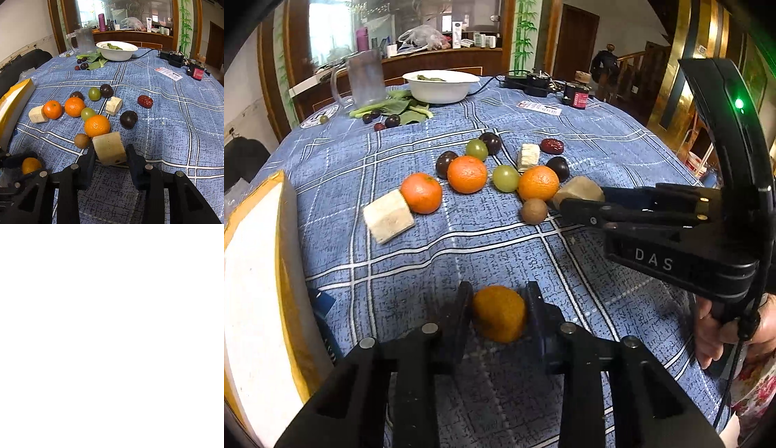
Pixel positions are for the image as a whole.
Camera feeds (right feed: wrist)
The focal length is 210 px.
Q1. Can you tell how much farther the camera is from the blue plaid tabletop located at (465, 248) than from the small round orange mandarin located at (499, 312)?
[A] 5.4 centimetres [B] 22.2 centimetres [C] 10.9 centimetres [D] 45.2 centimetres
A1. A

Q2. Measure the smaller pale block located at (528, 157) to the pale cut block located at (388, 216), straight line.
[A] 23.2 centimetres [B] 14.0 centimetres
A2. B

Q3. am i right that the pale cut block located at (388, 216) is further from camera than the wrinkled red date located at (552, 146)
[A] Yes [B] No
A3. B

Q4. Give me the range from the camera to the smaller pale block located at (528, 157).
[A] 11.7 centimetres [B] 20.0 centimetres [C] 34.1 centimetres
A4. B

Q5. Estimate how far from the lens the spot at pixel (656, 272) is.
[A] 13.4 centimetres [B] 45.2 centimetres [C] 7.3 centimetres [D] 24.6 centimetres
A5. C

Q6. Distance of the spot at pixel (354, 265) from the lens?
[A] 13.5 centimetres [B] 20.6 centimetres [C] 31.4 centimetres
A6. A

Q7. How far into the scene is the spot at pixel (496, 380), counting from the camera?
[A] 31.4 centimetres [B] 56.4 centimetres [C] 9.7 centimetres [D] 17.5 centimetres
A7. C

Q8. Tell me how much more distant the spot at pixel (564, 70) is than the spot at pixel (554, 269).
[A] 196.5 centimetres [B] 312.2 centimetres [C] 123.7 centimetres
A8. B

